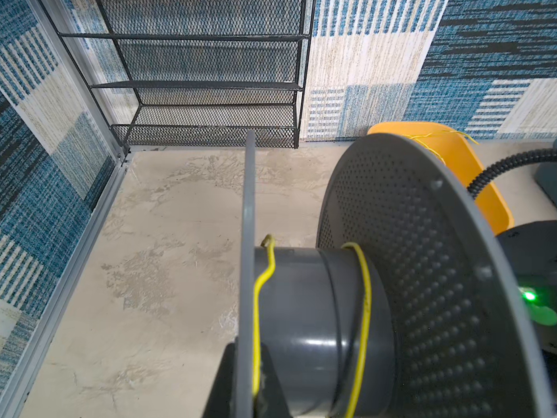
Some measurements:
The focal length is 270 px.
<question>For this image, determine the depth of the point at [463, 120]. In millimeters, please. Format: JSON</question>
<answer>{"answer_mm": 612}</answer>
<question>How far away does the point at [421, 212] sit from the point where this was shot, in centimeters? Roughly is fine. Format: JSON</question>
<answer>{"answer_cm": 10}</answer>
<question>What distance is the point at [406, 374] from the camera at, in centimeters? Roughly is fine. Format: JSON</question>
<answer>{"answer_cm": 10}</answer>
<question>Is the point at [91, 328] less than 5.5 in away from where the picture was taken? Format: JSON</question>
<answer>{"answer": false}</answer>
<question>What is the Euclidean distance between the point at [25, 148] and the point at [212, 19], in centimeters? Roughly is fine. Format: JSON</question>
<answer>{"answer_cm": 36}</answer>
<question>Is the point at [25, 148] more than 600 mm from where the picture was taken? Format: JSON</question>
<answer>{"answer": false}</answer>
